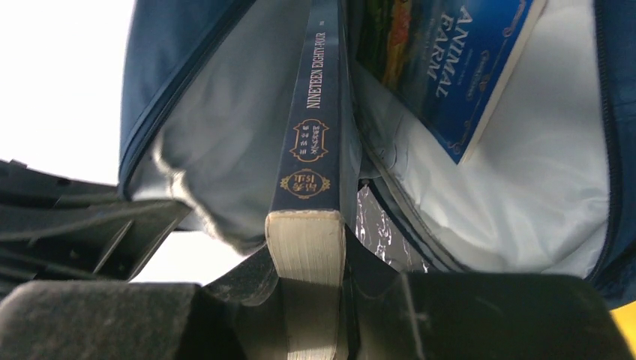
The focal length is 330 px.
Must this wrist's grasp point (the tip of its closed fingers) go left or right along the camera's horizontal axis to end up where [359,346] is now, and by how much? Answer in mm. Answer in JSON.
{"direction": "right", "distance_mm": 17}

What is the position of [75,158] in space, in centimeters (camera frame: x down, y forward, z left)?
(-5.1, 65.7, 49.7)

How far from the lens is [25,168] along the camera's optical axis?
20.3 centimetres

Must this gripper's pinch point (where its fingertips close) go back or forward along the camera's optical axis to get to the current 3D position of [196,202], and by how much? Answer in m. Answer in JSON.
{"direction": "forward", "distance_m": 0.053}

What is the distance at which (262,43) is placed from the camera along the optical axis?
20.7 cm

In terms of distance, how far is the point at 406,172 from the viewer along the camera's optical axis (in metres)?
0.35

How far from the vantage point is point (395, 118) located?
346 mm

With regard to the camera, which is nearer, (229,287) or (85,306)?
(85,306)

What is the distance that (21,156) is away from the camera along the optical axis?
62.3 cm

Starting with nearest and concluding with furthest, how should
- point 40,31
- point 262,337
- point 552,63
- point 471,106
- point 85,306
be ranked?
point 85,306 < point 262,337 < point 552,63 < point 471,106 < point 40,31

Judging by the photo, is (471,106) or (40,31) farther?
(40,31)

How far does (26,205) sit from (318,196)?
205 mm

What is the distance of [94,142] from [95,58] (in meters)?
0.16

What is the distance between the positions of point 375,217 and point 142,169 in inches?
18.49

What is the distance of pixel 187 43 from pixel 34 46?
0.64m

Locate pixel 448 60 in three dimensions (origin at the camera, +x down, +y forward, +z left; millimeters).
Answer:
(-95, 251, -101)

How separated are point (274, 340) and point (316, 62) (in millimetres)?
112

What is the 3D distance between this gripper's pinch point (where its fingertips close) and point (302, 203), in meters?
0.07

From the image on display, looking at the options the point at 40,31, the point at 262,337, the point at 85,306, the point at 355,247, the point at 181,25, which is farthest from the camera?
the point at 40,31

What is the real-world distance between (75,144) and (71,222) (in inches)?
23.05

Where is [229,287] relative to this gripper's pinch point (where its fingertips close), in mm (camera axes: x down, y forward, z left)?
(6, -77, 12)

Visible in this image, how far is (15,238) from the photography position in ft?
0.59

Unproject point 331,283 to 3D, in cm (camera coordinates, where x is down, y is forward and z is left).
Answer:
(2.8, 9.0, -0.4)

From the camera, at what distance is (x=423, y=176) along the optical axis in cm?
32.6

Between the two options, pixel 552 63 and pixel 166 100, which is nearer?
pixel 166 100

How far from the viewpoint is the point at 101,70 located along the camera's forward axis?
62.4cm

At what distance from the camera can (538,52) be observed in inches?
7.41
